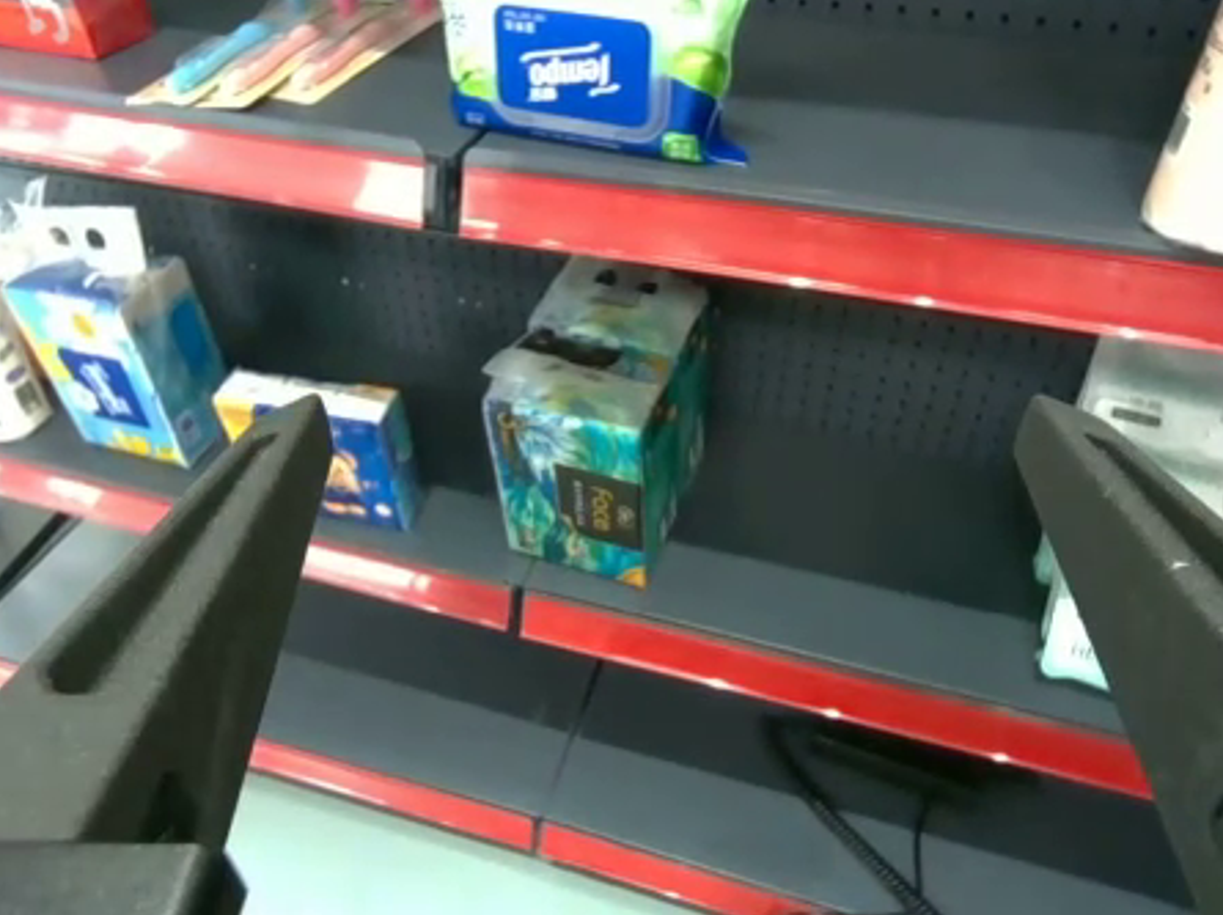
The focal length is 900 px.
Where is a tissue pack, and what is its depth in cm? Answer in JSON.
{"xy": [114, 328], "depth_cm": 74.0}
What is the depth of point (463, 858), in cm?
97.3
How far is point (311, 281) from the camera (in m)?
0.962
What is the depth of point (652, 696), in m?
1.044
